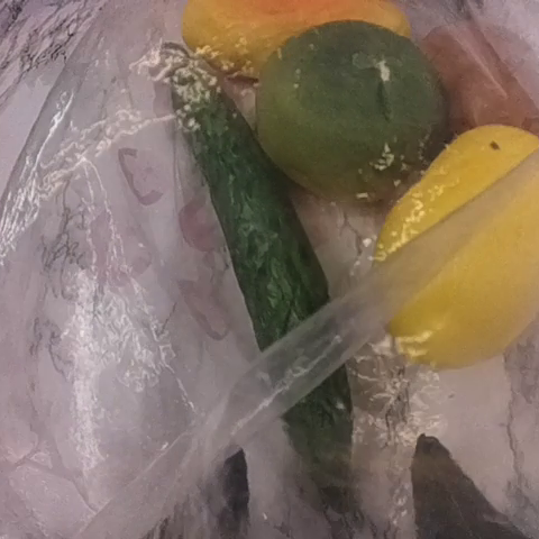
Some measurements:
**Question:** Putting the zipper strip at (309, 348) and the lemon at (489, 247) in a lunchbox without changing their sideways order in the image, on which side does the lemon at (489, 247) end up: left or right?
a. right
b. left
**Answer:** a

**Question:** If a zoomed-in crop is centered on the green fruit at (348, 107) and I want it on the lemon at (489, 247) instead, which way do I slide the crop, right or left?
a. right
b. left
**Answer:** a

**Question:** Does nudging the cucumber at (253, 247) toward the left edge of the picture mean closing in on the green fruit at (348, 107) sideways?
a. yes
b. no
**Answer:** b

